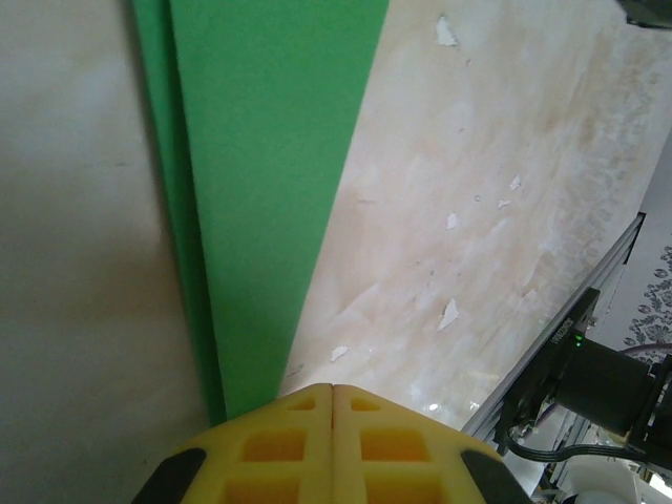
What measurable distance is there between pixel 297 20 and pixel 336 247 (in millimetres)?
46

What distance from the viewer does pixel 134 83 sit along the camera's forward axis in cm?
5.1

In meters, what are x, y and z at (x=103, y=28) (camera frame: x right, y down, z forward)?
(-0.026, -0.026, 0.047)

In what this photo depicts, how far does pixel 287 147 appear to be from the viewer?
2.77 inches

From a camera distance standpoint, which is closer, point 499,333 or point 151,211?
point 151,211

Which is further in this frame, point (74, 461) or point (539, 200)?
point (539, 200)

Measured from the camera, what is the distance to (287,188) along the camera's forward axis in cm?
7.3

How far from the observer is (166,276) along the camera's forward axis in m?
0.064

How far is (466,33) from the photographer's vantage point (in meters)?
0.100

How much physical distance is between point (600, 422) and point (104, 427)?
37.1cm

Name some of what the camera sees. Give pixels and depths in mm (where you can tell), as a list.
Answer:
- rail (597,279)
- sheet (261,198): 70 mm

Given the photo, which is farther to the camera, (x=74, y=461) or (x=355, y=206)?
(x=355, y=206)

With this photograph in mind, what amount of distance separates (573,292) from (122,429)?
0.371 meters

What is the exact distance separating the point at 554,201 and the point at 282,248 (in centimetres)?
18.0

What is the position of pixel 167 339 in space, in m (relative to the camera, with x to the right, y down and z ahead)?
(-0.027, 0.014, 0.068)

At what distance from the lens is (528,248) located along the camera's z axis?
0.203 m

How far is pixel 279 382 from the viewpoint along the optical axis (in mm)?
90

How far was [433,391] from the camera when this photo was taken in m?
0.173
